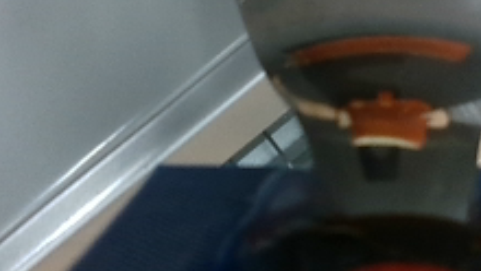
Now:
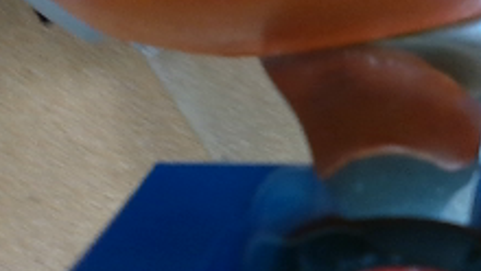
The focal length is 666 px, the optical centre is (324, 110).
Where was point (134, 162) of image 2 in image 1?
out of view
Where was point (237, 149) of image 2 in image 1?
out of view
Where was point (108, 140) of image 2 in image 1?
out of view
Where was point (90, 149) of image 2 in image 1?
out of view
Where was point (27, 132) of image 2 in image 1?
out of view
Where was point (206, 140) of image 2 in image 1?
out of view
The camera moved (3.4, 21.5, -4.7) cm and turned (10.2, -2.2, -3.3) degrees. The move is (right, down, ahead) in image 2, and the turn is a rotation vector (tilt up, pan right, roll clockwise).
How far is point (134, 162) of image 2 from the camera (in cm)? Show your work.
Match in image 1: out of view, so can't triangulate
Depth by eye ≈ 41.1 cm
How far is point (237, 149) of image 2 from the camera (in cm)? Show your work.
Match in image 1: out of view, so can't triangulate
Depth by eye ≈ 40.5 cm
